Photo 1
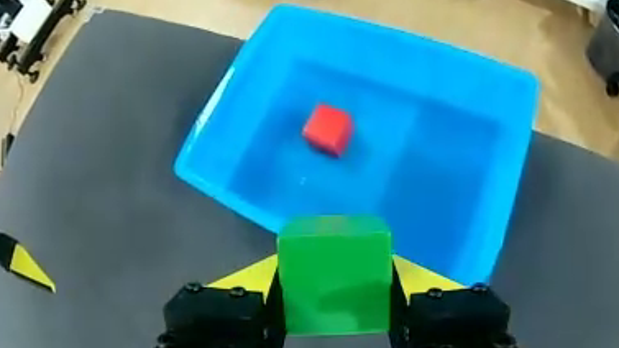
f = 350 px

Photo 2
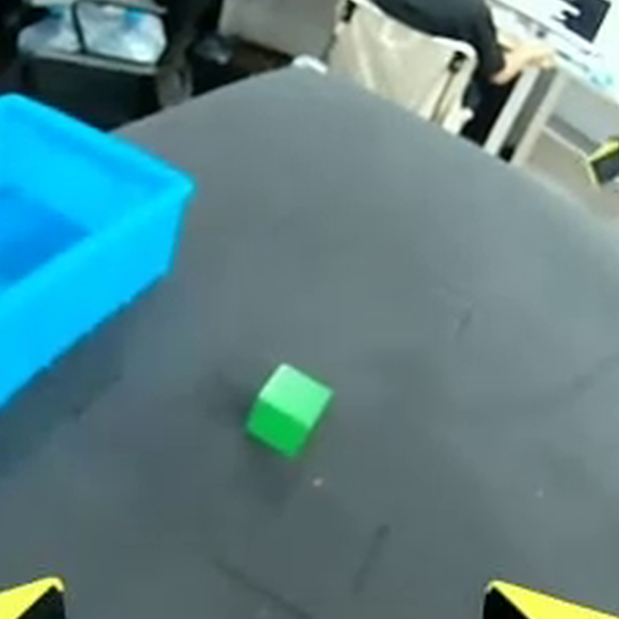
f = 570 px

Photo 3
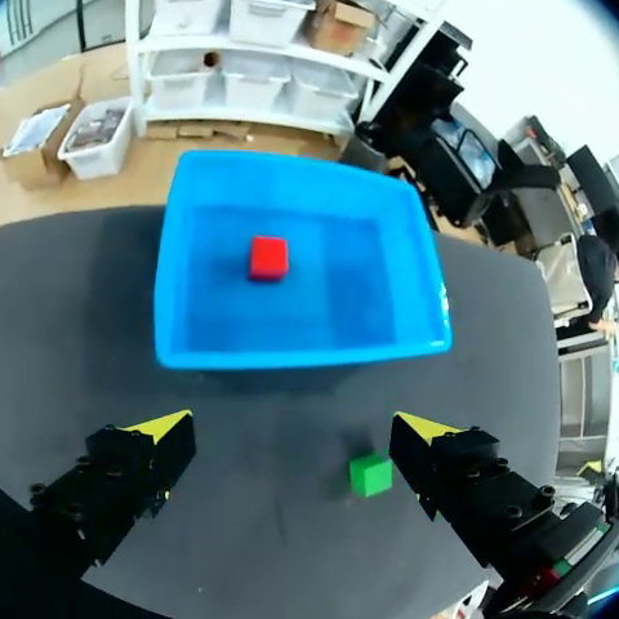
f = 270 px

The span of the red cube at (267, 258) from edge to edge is 1.2 inches.
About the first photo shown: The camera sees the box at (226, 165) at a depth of 11.1 inches.
